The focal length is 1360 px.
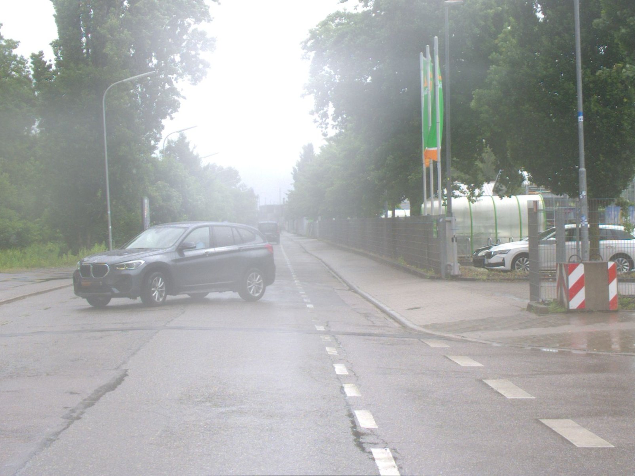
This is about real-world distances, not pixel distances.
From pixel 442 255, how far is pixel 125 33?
43878mm

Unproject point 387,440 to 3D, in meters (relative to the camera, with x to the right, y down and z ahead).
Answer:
(0.47, 1.36, 9.16)

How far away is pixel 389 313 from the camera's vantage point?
22421 mm

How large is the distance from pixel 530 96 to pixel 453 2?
34.6ft

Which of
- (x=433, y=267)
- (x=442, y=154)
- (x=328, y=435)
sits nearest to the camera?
(x=328, y=435)

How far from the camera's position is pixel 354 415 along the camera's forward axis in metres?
10.4

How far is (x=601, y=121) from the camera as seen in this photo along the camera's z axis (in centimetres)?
3452

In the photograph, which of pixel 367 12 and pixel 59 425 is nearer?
pixel 59 425

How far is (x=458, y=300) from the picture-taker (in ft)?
79.9

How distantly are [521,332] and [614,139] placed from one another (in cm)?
1712

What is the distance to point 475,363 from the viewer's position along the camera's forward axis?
14.4 metres

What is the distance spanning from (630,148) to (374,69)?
17.6m

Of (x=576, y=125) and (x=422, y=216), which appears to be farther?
(x=422, y=216)

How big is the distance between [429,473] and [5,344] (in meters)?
9.42

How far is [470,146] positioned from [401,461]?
39.8 m

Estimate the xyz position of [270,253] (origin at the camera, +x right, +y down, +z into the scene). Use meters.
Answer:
(-0.95, 0.31, 27.53)

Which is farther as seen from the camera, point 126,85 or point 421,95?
point 126,85

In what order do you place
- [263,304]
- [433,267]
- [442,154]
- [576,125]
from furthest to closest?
[442,154] → [433,267] → [576,125] → [263,304]

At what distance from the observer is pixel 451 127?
40.7 m

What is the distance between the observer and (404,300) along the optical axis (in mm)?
25774

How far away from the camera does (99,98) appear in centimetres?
7975

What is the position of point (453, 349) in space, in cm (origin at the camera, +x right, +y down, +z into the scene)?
(160, 131, 1609)

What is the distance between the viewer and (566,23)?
3483 centimetres
